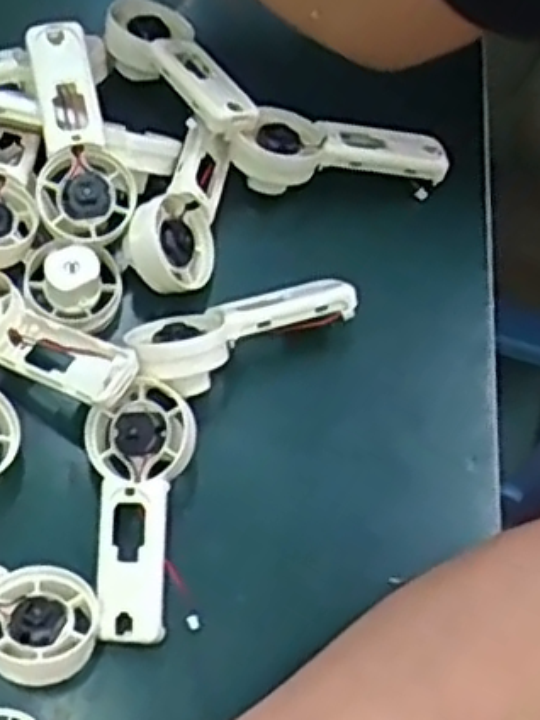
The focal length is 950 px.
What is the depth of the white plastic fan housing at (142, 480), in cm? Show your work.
Edges: (139, 377), (139, 643)
Physical size ≈ 9.8 cm
Size in pixels = 643 - 377 = 266 px
Distance from the camera = focal length · physical size / size in pixels = 950 · 9.8 / 266 = 35.0 cm
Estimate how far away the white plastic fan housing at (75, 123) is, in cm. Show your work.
Edges: (29, 28), (104, 245)
Physical size ≈ 9.4 cm
Size in pixels = √((104 - 29)² + (245 - 28)²) = 230 px
Distance from the camera = focal length · physical size / size in pixels = 950 · 9.4 / 230 = 38.8 cm
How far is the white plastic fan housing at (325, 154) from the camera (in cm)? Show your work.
Edges: (228, 141), (443, 179)
Physical size ≈ 9.3 cm
Size in pixels = √((443 - 228)² + (179 - 141)²) = 218 px
Distance from the camera = focal length · physical size / size in pixels = 950 · 9.3 / 218 = 40.5 cm
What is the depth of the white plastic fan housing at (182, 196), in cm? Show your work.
Edges: (222, 138), (147, 286)
Physical size ≈ 7.0 cm
Size in pixels = √((222 - 147)² + (286 - 138)²) = 166 px
Distance from the camera = focal length · physical size / size in pixels = 950 · 7.0 / 166 = 40.1 cm
